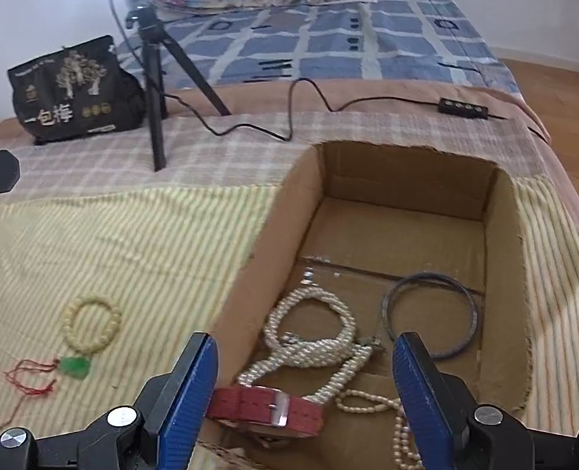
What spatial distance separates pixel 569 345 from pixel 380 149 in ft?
0.729

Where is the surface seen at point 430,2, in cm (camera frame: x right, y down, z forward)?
(42.7, -72.2, 99.5)

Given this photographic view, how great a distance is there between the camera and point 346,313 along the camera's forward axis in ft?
0.895

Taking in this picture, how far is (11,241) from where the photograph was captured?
391 mm

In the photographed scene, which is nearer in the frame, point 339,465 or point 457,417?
point 457,417

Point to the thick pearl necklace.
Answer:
[313,344]

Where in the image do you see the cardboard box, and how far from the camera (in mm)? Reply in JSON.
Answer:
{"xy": [506, 224], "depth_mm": 260}

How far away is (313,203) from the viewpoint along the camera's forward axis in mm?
344

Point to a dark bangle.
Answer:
(430, 316)

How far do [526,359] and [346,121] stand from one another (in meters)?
0.365

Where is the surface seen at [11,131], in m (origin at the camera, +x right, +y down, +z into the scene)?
(-0.557, -0.207, 0.616)

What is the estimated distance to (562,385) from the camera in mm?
213

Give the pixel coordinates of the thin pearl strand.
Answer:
[400,449]

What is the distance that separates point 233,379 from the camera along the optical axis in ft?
0.770

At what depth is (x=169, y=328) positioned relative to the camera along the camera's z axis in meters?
0.289

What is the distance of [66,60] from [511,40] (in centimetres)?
163.2

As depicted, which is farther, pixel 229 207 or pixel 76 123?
pixel 76 123

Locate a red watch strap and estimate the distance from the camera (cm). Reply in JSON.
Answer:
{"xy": [265, 408], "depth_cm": 18.2}

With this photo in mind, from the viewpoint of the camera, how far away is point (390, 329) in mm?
264

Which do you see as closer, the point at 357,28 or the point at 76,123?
the point at 76,123

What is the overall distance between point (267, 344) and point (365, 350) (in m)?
0.066

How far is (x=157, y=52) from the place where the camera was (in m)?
0.415

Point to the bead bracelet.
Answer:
(91, 322)
